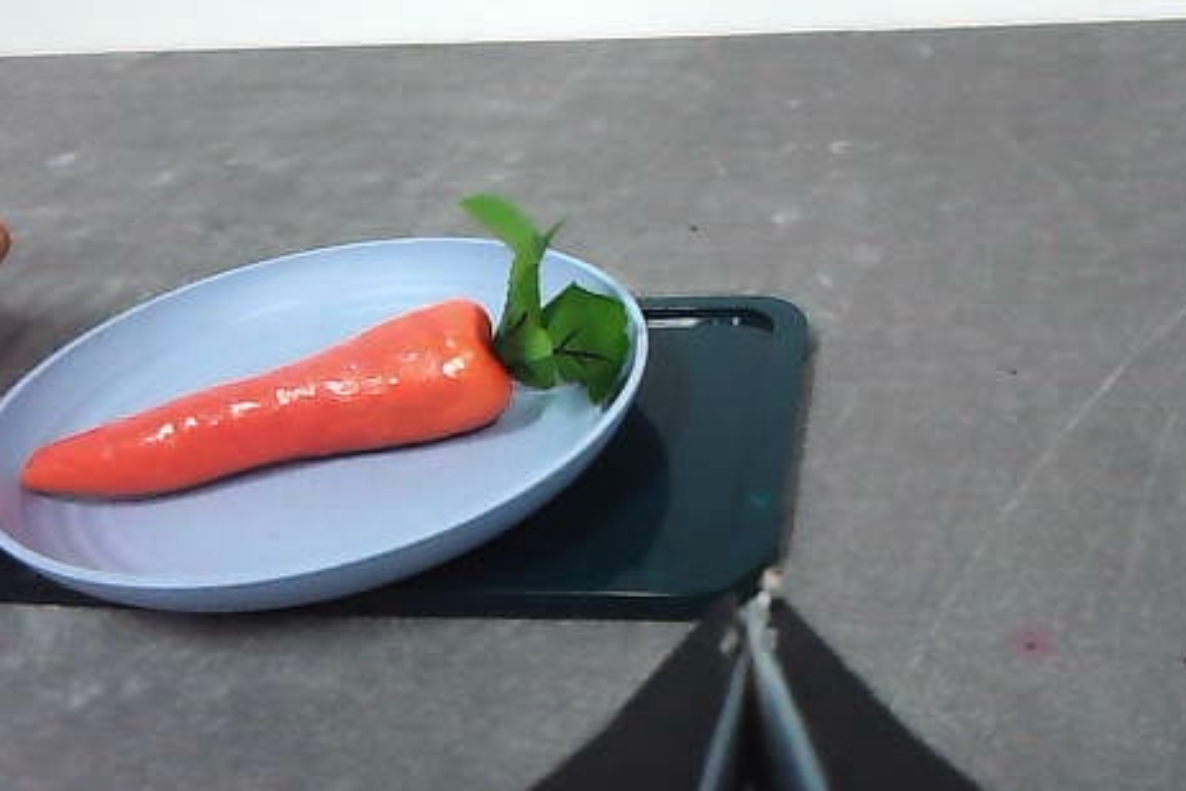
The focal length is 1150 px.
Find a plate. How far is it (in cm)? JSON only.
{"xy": [300, 533], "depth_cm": 32.6}
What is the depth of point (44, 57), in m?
0.805
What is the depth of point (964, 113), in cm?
58.7
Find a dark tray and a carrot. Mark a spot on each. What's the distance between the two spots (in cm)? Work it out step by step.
Dark tray: pixel (674, 520), depth ≈ 32.5 cm
Carrot: pixel (413, 380), depth ≈ 34.1 cm
Offset in the image plane ≈ 8.8 cm
Depth offset = 34.1 − 32.5 = 1.6 cm
Total distance = √(offset in the image plane² + depth offset²) = √(8.8² + 1.6²) = 8.9 cm
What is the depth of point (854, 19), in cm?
71.3
